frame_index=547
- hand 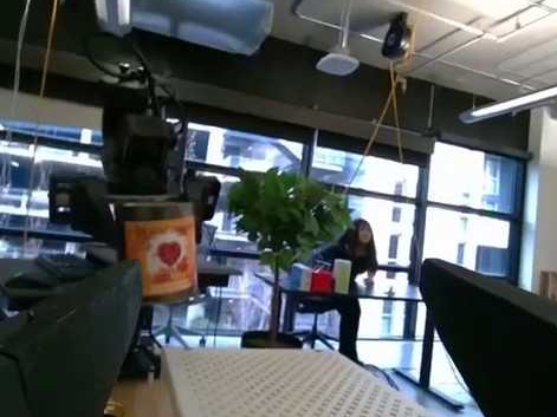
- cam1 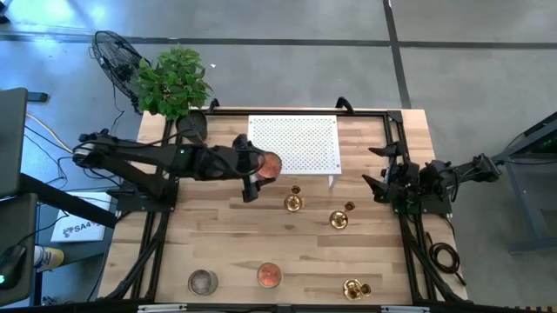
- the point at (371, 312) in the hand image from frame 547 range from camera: 13.5 ft.
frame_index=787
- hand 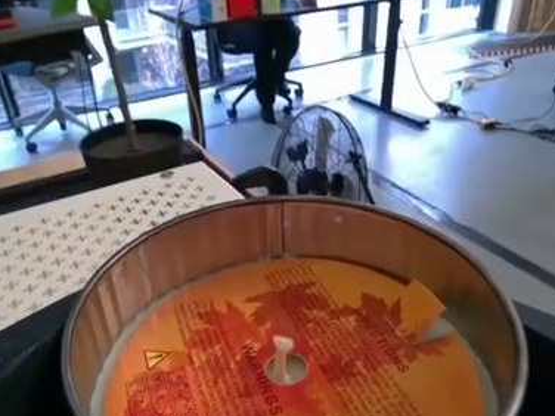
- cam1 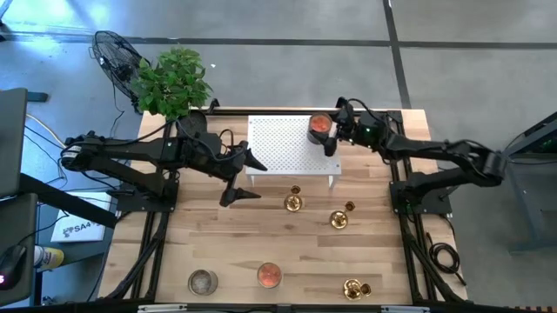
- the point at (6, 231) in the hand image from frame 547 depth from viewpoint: 10.8 ft.
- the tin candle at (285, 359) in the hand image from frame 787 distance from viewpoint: 0.3 ft.
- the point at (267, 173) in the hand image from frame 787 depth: 2.0 ft.
